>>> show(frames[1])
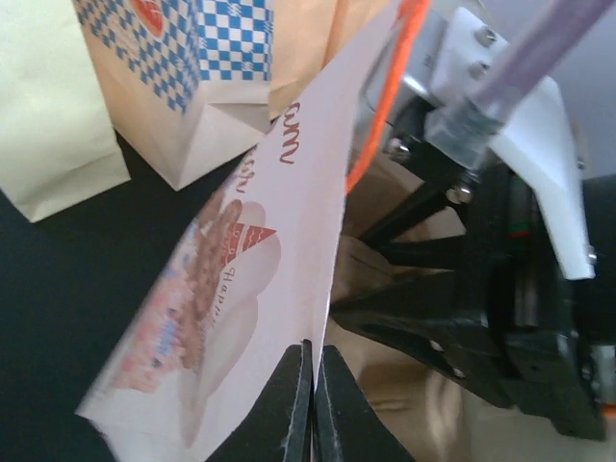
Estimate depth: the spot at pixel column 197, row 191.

448 mm

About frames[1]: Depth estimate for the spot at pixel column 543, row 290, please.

103 mm

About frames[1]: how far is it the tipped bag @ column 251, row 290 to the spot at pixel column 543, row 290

93 mm

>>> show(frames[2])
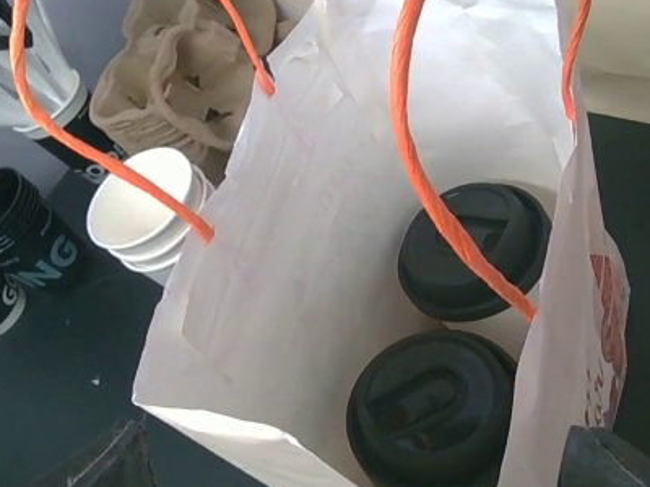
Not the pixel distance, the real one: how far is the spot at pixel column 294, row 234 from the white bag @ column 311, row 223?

16 mm

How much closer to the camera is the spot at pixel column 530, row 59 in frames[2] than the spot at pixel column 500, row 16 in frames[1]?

259 mm

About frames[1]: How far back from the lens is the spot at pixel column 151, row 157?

441 mm

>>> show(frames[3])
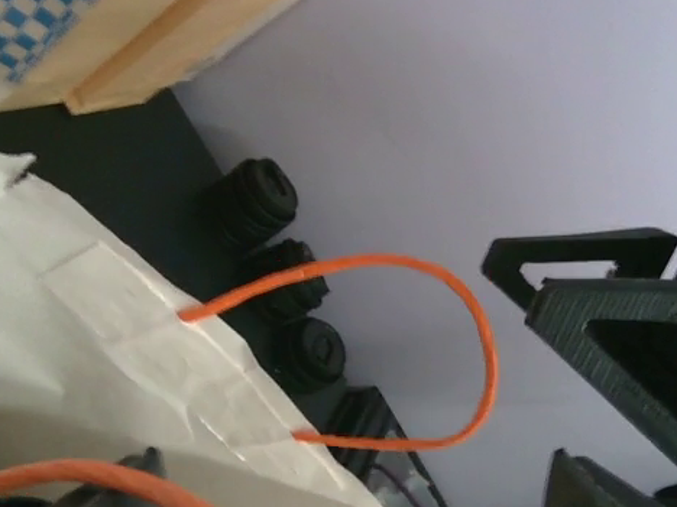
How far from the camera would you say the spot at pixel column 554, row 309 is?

164 mm

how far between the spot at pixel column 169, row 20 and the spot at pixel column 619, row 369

450 mm

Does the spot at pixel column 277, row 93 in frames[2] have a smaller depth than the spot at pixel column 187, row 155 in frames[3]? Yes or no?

yes

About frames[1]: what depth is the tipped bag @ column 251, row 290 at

139 mm

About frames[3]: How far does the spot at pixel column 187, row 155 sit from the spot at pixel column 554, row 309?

581 mm

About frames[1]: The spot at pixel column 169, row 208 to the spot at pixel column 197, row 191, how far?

39 mm

